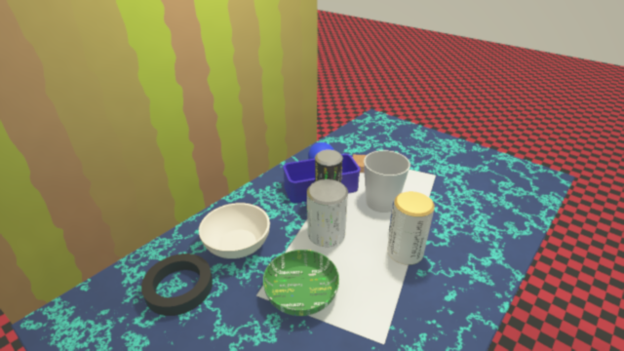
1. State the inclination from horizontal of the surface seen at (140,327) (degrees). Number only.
0
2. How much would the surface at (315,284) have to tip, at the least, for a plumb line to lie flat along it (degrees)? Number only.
90
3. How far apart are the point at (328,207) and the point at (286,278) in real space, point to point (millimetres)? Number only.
143
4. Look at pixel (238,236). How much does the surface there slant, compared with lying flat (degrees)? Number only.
0
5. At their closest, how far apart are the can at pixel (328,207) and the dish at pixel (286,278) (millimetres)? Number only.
40
